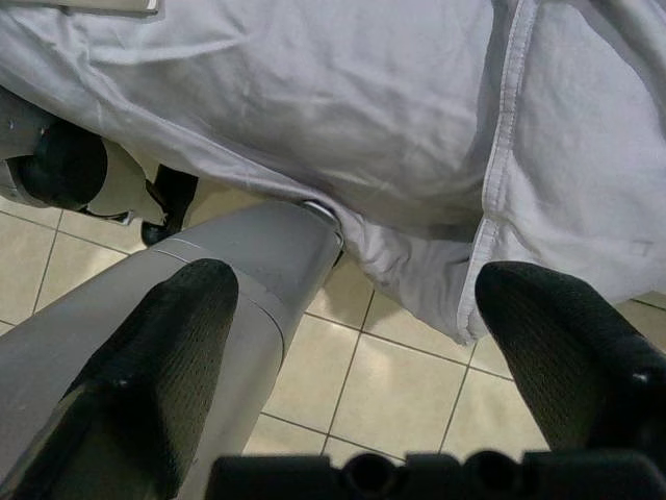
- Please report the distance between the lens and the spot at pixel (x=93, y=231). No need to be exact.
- Seen from the camera, the spot at pixel (x=93, y=231) lies at a depth of 0.73 metres.
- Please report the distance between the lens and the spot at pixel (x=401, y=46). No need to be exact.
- Seen from the camera, the spot at pixel (x=401, y=46) lies at a depth of 0.24 metres.
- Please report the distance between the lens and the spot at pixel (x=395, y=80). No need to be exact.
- Seen from the camera, the spot at pixel (x=395, y=80) lies at a depth of 0.24 metres.
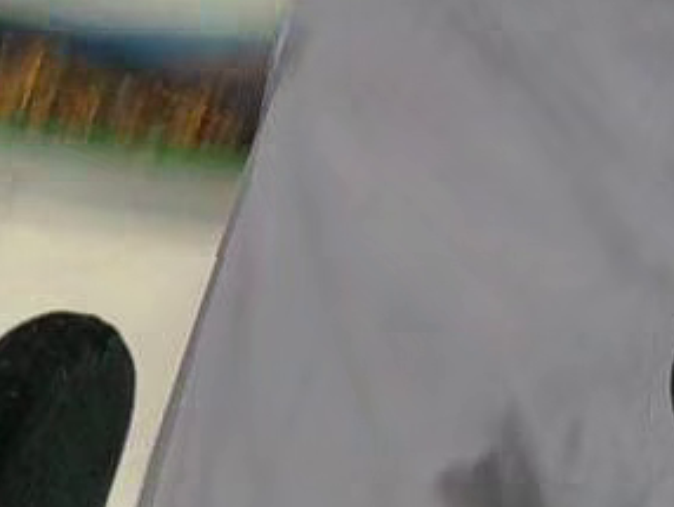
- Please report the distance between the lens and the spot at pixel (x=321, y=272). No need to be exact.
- Seen from the camera, the spot at pixel (x=321, y=272) lies at a depth of 0.36 metres.
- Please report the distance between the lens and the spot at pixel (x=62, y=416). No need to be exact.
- Seen from the camera, the spot at pixel (x=62, y=416) lies at a depth of 0.08 metres.
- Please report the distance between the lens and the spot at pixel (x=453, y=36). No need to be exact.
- Seen from the camera, the spot at pixel (x=453, y=36) lies at a depth of 0.46 metres.
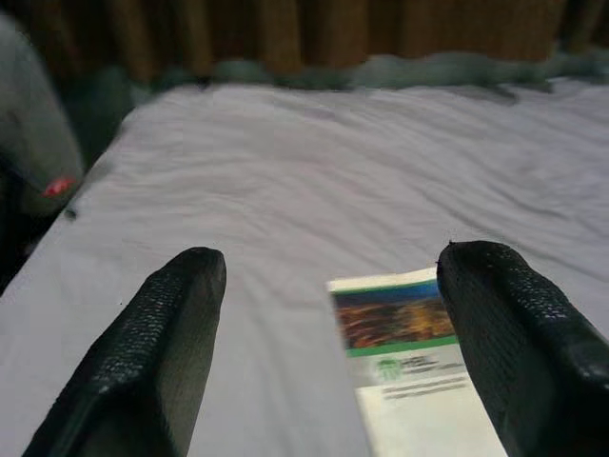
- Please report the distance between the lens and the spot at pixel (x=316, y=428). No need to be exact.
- Seen from the camera, the spot at pixel (x=316, y=428) lies at a depth of 0.33 metres.
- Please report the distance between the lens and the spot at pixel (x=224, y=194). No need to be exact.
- Seen from the camera, the spot at pixel (x=224, y=194) lies at a depth of 0.61 metres.
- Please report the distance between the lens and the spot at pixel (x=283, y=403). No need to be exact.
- Seen from the camera, the spot at pixel (x=283, y=403) lies at a depth of 0.35 metres.
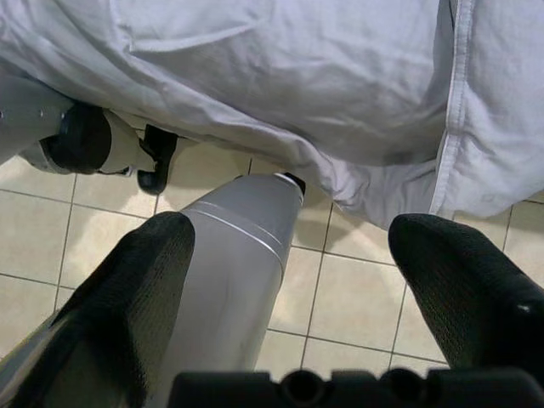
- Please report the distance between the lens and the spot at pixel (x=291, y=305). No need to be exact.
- Seen from the camera, the spot at pixel (x=291, y=305) lies at a depth of 0.73 metres.
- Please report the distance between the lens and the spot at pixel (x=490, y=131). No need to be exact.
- Seen from the camera, the spot at pixel (x=490, y=131) lies at a depth of 0.25 metres.
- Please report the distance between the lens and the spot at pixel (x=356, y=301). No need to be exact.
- Seen from the camera, the spot at pixel (x=356, y=301) lies at a depth of 0.72 metres.
